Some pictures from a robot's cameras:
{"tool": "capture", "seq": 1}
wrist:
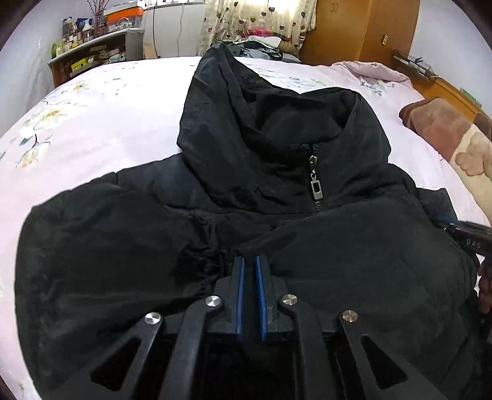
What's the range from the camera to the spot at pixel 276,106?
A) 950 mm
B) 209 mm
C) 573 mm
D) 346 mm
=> B
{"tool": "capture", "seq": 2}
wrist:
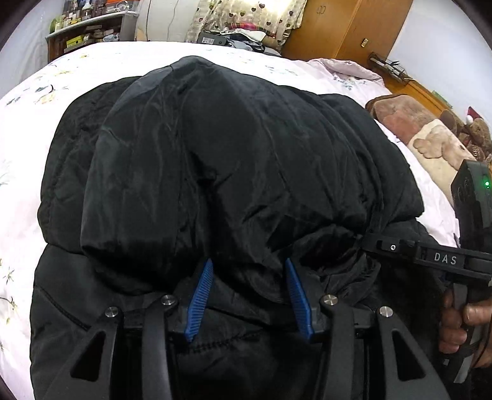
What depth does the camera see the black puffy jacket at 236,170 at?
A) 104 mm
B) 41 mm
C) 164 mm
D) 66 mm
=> A
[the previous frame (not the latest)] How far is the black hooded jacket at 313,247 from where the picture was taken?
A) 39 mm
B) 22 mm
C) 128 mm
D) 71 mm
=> C
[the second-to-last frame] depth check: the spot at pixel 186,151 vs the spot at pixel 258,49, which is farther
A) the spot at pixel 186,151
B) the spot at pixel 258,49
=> B
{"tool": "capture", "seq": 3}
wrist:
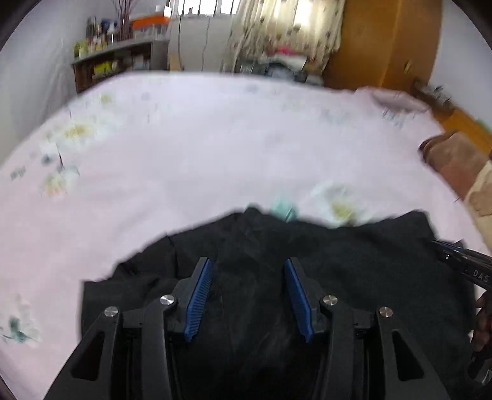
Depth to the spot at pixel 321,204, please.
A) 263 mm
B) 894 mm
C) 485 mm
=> A
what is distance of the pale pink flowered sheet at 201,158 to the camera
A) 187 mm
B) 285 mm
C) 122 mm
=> B
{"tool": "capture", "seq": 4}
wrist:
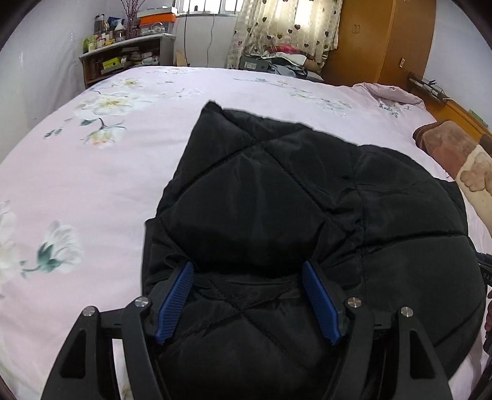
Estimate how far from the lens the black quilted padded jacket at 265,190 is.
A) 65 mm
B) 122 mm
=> B
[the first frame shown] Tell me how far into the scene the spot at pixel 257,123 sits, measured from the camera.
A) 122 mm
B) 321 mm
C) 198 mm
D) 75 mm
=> C
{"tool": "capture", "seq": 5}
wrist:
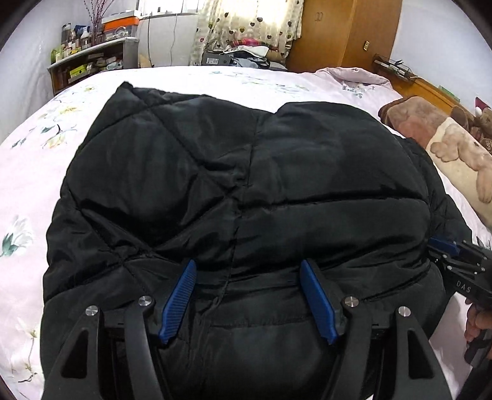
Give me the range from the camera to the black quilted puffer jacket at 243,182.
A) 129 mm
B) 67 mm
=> A
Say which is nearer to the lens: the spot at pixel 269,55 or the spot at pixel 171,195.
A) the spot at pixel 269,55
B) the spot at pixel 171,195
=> B
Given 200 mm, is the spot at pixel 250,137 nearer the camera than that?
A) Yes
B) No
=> A
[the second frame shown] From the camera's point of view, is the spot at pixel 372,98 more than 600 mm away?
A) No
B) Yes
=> B
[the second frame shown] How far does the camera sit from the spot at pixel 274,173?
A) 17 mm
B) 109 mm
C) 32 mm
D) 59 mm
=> B
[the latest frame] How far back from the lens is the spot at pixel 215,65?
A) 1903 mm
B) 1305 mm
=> B
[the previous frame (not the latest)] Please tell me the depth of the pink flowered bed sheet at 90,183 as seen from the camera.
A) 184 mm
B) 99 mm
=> A
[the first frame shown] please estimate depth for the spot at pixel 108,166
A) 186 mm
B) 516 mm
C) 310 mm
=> A
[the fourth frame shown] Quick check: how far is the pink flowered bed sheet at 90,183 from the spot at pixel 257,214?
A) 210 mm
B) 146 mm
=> A
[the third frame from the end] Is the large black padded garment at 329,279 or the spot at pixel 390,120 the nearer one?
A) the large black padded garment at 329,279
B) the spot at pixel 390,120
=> A
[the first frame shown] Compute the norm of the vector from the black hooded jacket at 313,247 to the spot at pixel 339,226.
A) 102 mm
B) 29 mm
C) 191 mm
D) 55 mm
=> B
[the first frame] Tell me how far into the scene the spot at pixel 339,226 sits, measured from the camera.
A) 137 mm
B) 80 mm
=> A
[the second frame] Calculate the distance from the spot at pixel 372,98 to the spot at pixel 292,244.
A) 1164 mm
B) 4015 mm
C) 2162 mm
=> A
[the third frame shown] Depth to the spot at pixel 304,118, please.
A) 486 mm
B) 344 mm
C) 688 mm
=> A
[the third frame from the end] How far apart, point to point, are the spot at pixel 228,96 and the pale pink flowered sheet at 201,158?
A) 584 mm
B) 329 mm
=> B
